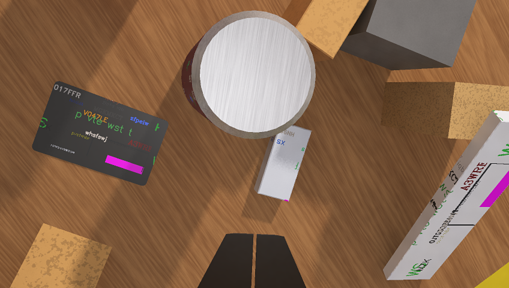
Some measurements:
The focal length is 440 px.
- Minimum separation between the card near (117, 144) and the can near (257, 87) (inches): 0.9in
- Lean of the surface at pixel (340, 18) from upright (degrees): 90 degrees
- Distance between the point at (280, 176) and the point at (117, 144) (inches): 5.0in
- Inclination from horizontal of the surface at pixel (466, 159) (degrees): 90 degrees
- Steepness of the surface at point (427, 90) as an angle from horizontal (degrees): 90 degrees
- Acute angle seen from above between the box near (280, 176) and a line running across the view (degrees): 72 degrees
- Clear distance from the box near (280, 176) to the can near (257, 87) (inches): 0.8in
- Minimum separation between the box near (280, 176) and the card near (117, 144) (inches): 3.2in
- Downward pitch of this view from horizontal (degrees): 76 degrees
